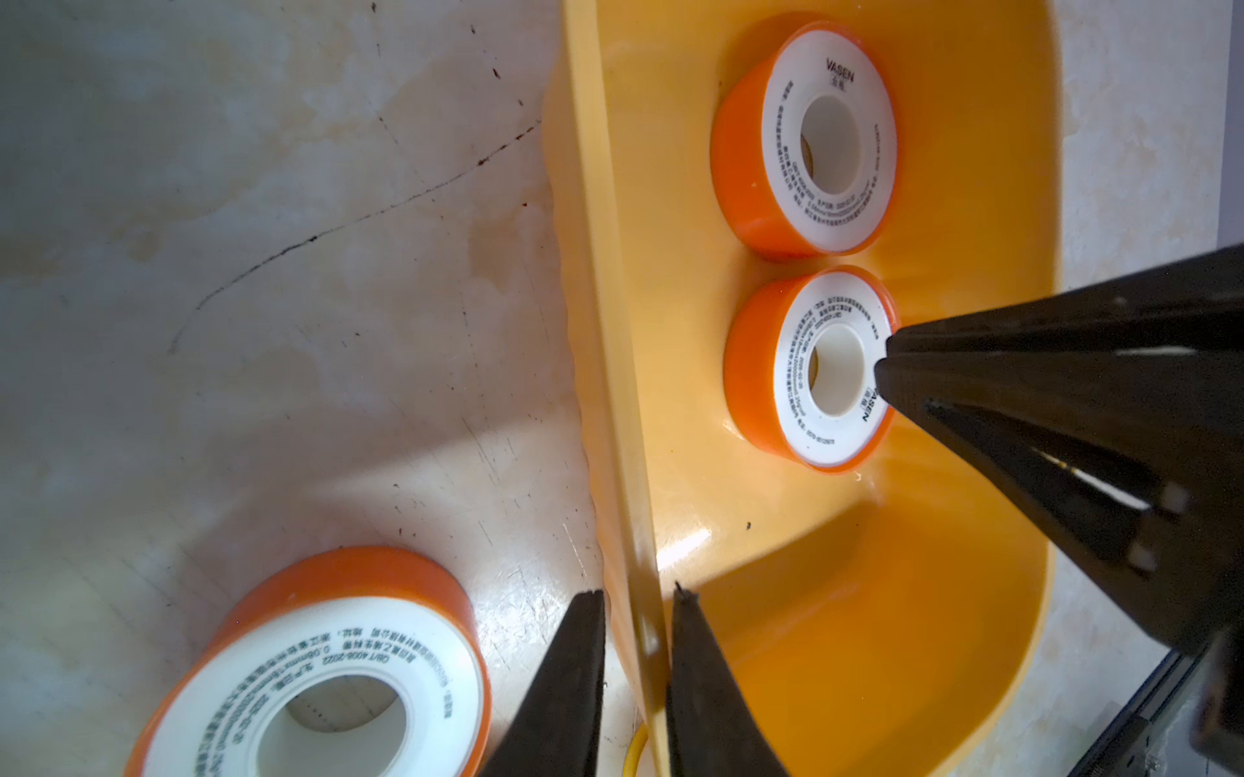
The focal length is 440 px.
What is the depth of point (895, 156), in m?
0.16
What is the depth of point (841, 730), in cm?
14.8
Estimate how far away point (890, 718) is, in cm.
14.9
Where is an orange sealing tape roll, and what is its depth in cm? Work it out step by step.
Location: (810, 330)
Opposite edges: (803, 463), (816, 274)
Size in the image = √((816 − 803)² + (463 − 274)²) = 189 px
Real size ≈ 6.3 cm
Distance from the camera = focal length × real size / size in the image = 440 × 6.3 / 189 = 14.7 cm
